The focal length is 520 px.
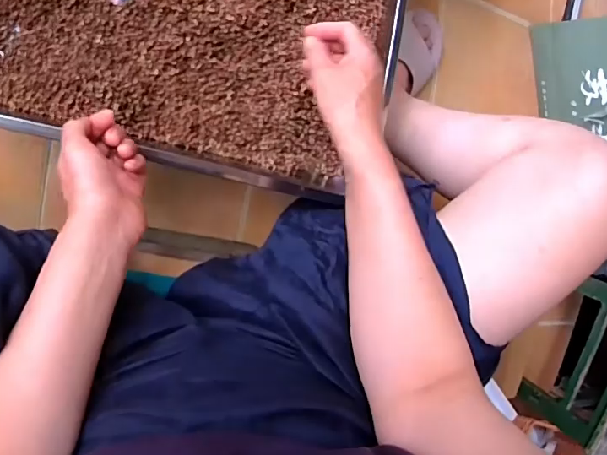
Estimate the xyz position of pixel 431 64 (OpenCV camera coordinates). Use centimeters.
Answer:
(22.0, -25.8, 81.2)

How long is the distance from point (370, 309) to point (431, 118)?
290 millimetres

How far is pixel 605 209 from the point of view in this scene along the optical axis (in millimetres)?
413

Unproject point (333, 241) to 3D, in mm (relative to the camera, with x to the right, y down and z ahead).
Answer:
(29, 14, 502)

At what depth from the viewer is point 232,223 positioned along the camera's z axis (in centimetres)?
77.4

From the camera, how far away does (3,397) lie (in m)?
0.303

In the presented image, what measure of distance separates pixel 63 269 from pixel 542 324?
1.025 metres

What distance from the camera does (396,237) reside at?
1.377ft

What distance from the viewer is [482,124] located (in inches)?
21.34

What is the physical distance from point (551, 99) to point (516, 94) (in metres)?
0.075

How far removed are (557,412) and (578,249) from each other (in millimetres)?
692

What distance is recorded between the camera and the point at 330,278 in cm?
46.6

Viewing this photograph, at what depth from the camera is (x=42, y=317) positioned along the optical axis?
1.090 feet

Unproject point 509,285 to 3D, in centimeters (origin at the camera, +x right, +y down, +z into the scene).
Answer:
(18.4, 5.3, 43.2)

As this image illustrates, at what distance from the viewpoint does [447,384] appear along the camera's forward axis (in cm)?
37.3

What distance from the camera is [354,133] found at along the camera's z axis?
437 mm
